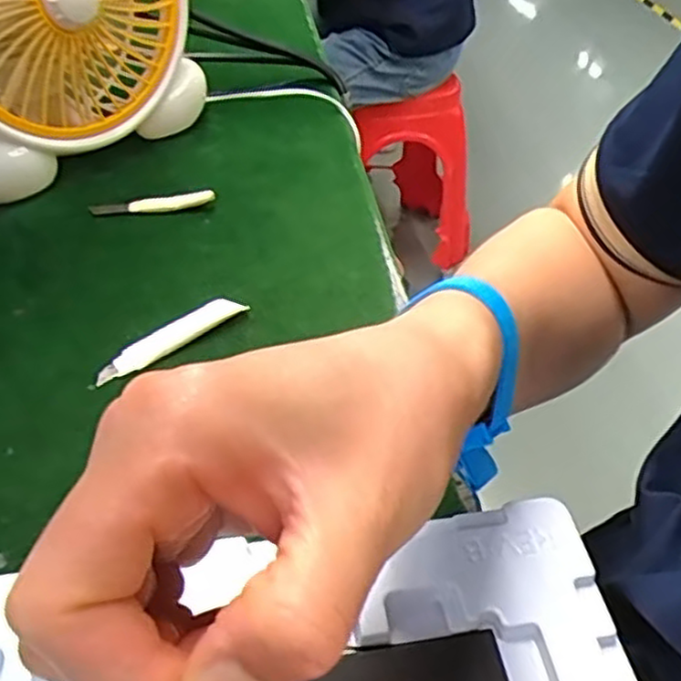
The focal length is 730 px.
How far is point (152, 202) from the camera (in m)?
0.51
